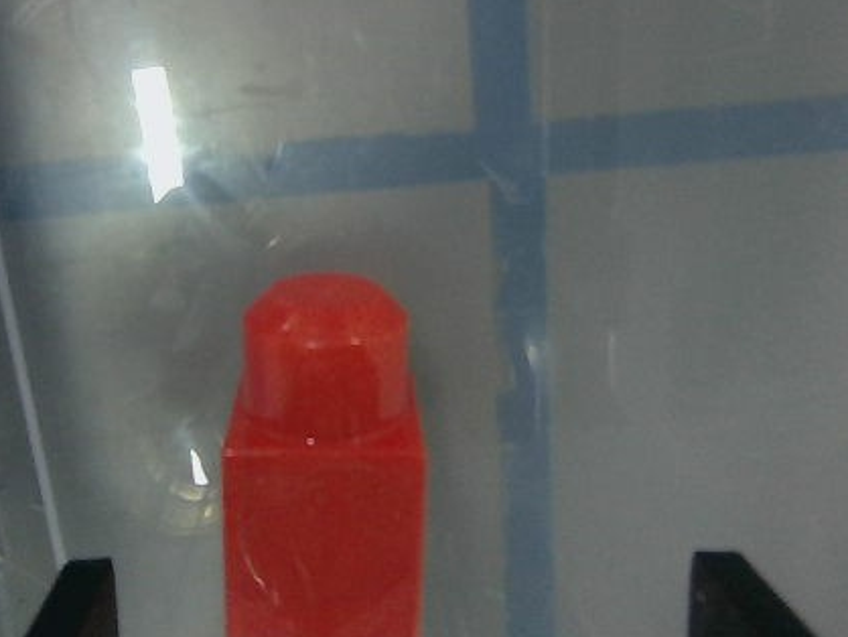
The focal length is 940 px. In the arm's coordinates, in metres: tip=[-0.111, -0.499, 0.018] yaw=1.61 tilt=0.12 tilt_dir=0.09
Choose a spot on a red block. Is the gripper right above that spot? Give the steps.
Red block: at (323, 491)
Going straight down, the gripper lands at: (396, 576)
Gap right in the picture ≈ -0.012 m
Gap up in the picture ≈ 0.024 m
Picture right, in the arm's axes = (cos(yaw), sin(yaw)) = (cos(1.61), sin(1.61)) = (-0.039, 0.999)
Picture up, in the arm's axes = (-sin(yaw), cos(yaw)) = (-0.999, -0.039)
Move = gap right · picture right + gap up · picture up = -0.012 · (-0.039, 0.999) + 0.024 · (-0.999, -0.039) = (-0.024, -0.013) m
Target = tip + move = (-0.111, -0.499) + (-0.024, -0.013) = (-0.135, -0.512) m
Distance to move = √((-0.024)² + (-0.013)²) = 0.027 m
Lined up (within 0.02 m)? 0.027 ≥ 0.02, so no
